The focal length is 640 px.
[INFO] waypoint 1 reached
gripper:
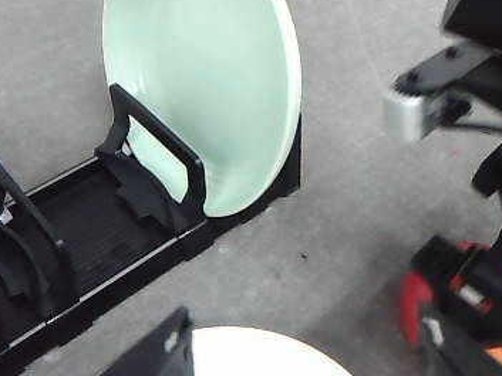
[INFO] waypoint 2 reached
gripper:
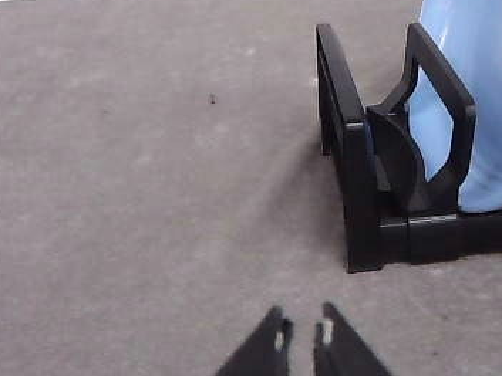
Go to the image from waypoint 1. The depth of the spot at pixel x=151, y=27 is 478 millimeters.
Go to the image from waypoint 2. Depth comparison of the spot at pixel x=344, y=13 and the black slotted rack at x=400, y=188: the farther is the spot at pixel x=344, y=13.
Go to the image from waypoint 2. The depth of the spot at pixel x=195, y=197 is 363 millimeters.
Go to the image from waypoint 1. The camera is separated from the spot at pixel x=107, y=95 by 571 millimeters.
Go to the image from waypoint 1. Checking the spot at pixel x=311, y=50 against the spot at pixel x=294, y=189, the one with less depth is the spot at pixel x=294, y=189.
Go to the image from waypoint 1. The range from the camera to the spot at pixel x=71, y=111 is 560 millimeters.
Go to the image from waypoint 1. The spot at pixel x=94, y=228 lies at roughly 466 millimeters from the camera.
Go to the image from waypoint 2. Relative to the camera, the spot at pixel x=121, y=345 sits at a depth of 280 millimeters.
